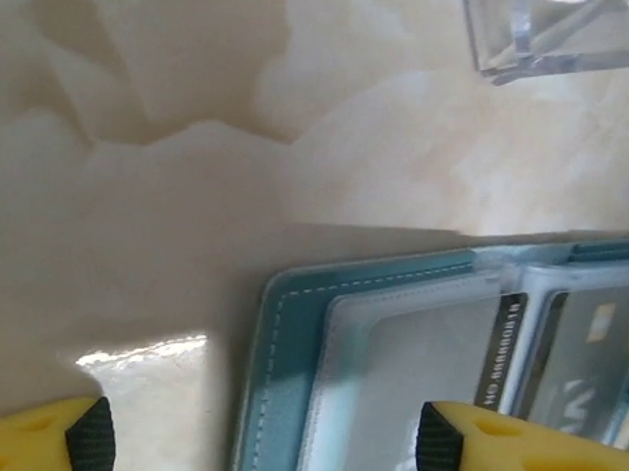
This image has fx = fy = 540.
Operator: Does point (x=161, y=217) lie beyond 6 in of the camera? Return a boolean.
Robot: false
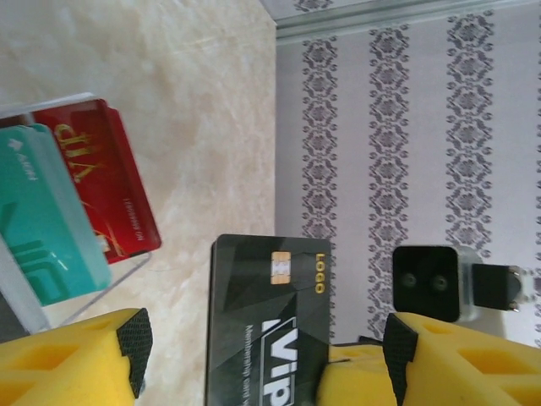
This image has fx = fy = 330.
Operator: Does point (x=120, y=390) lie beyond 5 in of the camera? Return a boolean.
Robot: false
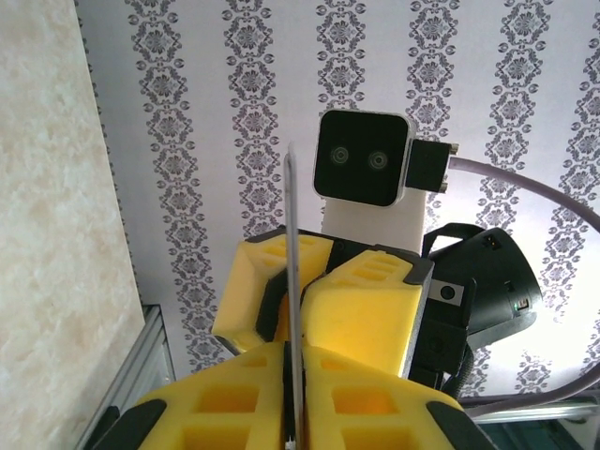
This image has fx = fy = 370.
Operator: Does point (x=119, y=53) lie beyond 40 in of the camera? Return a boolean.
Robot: false
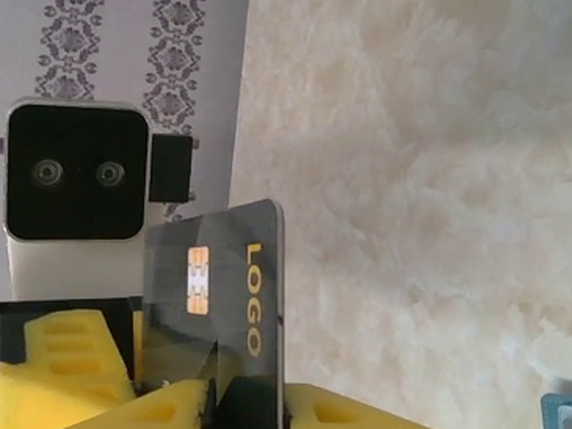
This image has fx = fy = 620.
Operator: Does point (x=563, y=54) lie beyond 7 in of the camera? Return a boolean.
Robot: true
